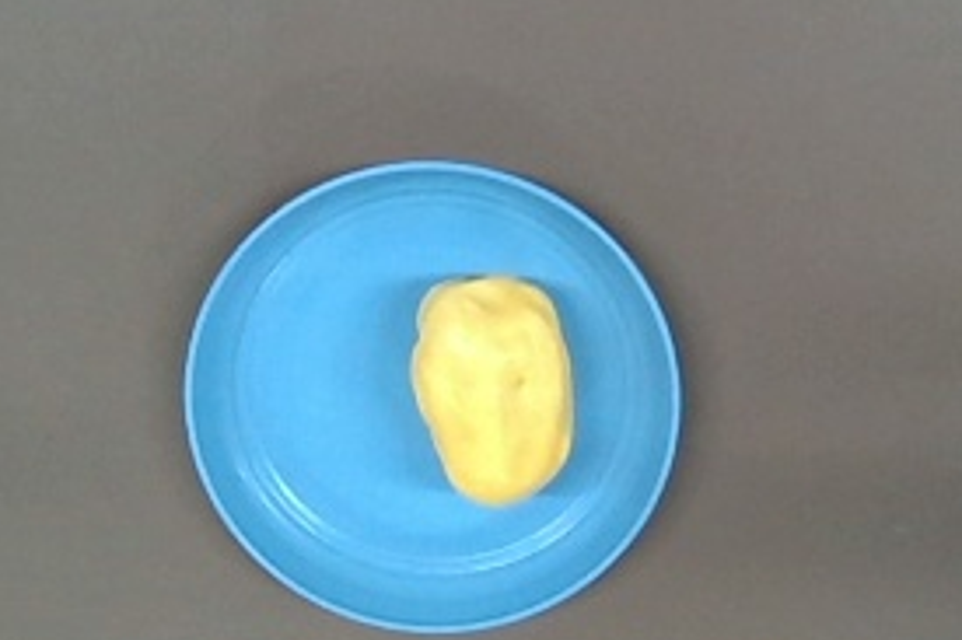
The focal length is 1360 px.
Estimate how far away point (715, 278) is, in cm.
56.0
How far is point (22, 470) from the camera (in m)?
0.578
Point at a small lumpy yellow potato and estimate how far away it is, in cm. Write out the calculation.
Location: (487, 368)
Edge pixels: (493, 278), (493, 505)
Apparent span = 505 - 278 = 227 px
Real span ≈ 8.8 cm
Depth = focal length * real span / apparent span = 1360 * 8.8 / 227 = 52.7 cm
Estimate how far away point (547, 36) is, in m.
0.541
